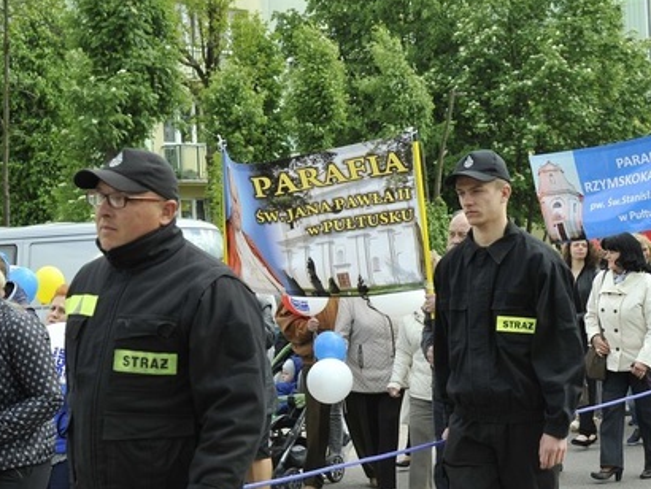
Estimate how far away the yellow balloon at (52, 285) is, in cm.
971.9
